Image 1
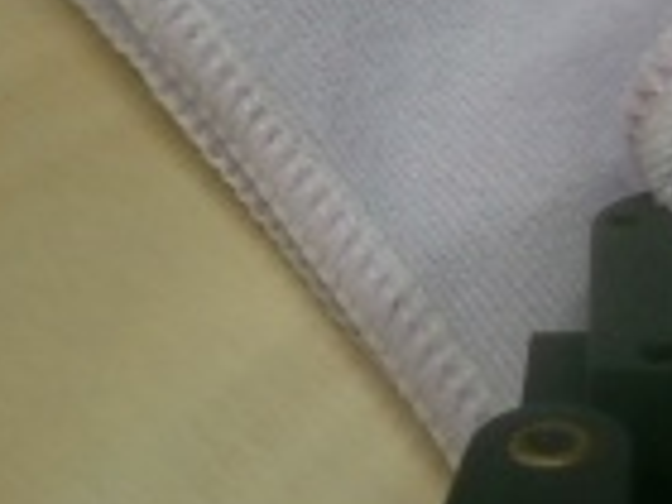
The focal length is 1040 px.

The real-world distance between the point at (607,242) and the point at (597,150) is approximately 22 mm.
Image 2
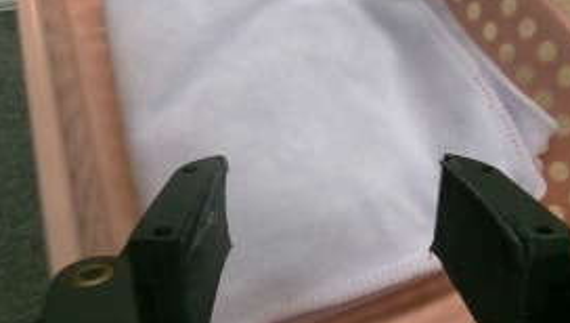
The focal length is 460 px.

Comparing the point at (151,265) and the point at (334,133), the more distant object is the point at (334,133).
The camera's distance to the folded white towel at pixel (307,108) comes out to 206 mm.
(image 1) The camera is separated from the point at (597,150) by 111 mm.
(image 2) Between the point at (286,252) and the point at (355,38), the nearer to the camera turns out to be the point at (286,252).
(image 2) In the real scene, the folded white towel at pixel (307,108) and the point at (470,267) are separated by 130 mm, point to point.
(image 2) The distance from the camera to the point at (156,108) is 192 mm.
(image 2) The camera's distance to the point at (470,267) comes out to 87 mm.
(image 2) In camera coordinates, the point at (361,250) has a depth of 171 mm.
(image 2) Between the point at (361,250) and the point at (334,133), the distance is 55 mm.
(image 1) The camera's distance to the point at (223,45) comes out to 104 mm.
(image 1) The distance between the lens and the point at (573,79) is 115 mm.
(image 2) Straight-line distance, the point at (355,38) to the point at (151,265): 191 mm.
